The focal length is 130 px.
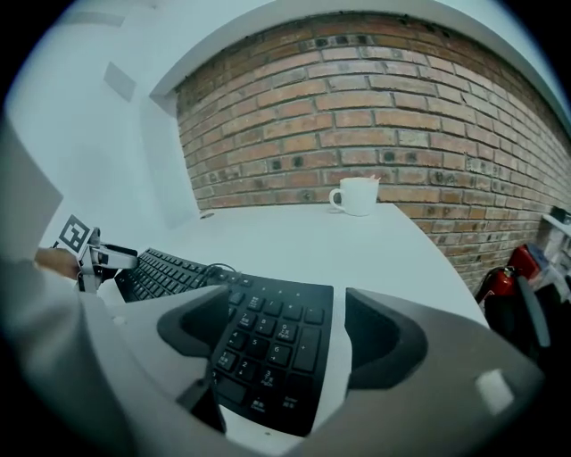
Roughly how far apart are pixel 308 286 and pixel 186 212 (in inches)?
28.91

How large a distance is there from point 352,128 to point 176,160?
0.771 m

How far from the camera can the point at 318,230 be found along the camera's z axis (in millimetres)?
290

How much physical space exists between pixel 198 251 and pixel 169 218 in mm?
445

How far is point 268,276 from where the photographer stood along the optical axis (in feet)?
0.627

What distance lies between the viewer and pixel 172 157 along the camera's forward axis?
51.4 cm

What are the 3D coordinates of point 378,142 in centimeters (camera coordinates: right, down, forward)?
(27.4, -23.7, 31.3)

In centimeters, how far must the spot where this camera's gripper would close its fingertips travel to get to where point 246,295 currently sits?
4.8

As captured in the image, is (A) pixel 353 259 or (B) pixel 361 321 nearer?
(B) pixel 361 321

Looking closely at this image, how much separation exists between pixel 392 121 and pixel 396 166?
0.134 m

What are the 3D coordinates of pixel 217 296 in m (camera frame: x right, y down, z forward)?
(-0.039, 0.042, 0.068)

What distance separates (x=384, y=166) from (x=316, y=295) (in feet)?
1.382

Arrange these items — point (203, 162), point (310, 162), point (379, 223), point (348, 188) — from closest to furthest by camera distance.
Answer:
point (379, 223), point (348, 188), point (310, 162), point (203, 162)

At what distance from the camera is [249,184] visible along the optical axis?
0.510 metres

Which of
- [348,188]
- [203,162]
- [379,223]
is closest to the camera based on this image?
[379,223]

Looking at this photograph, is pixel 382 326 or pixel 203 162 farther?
pixel 203 162

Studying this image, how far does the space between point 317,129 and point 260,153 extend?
0.682 feet

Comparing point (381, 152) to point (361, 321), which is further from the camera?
point (381, 152)

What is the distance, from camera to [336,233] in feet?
0.881

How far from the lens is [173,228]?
22.01 inches

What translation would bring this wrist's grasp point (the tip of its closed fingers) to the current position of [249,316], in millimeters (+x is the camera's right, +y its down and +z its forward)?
(-26, 33, 3)

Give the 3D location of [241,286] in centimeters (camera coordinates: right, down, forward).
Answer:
(-5.0, 7.3, 14.3)

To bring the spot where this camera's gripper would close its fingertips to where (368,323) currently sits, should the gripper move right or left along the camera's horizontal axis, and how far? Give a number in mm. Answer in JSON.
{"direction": "right", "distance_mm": 48}

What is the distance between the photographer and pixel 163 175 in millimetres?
491

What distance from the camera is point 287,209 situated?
453mm

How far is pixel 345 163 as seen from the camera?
37.4cm

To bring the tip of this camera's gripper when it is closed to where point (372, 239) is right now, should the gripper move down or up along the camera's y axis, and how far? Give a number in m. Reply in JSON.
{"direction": "up", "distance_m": 0.023}
